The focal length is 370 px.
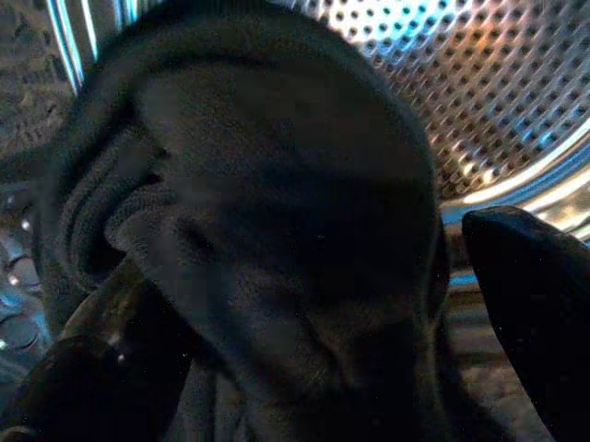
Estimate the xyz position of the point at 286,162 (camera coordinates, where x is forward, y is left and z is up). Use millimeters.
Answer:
(74, 2, 11)

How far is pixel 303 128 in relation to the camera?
0.077 m

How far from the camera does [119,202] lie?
0.250 ft

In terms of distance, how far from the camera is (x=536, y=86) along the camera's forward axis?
319mm

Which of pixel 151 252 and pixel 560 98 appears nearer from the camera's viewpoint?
pixel 151 252

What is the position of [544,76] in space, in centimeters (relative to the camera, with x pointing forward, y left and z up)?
(31.5, -21.1, 11.9)

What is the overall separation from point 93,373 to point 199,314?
0.019 meters

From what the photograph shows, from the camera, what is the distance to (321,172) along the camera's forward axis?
0.257 feet

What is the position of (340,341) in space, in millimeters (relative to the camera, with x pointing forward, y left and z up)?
(74, -9, -24)

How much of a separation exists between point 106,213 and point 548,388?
92 mm

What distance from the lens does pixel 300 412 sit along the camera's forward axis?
2.78 inches

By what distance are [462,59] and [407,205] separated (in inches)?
11.51

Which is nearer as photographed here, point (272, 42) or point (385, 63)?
point (272, 42)

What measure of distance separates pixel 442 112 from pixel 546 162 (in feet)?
0.346

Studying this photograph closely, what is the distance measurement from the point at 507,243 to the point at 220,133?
65 mm

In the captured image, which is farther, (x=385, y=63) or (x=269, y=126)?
(x=385, y=63)

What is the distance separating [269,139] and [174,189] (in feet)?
0.068

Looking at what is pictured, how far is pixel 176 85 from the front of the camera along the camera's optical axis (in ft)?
0.242

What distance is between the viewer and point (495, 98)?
1.077 feet

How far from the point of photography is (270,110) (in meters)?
0.075

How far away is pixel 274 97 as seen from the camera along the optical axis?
0.248ft
